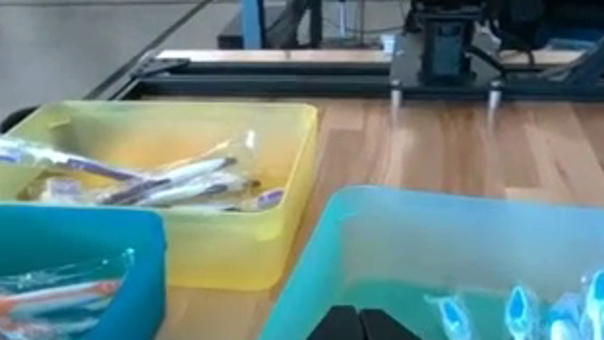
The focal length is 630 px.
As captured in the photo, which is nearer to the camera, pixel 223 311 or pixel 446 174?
pixel 223 311

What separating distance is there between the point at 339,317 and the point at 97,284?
1.064ft

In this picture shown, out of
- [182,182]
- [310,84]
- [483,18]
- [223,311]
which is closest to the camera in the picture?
[223,311]

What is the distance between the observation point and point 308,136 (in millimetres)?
511

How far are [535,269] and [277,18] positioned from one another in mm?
1741

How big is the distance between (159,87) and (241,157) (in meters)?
0.277

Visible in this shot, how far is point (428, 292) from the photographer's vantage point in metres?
0.425

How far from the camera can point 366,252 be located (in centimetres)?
43.4

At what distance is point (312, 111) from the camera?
21.87 inches

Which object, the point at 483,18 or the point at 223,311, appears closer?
the point at 223,311

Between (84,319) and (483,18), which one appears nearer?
(84,319)

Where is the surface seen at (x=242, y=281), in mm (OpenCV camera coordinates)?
(-41, 79, 436)

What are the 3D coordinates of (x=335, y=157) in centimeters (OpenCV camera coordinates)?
(3.3, -1.1, 62.5)

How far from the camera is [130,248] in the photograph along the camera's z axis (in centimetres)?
41.3

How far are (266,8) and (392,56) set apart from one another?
45.78 inches

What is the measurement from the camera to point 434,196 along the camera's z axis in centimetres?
40.7

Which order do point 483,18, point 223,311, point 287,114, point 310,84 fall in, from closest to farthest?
point 223,311 → point 287,114 → point 483,18 → point 310,84

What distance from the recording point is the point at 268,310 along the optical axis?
42.0 cm

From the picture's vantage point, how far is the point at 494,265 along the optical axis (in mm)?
411

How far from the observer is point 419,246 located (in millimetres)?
423

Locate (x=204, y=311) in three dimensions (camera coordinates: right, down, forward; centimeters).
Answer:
(-6.7, 9.7, 42.1)

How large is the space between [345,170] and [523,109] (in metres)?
0.246

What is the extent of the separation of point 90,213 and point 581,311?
1.025ft
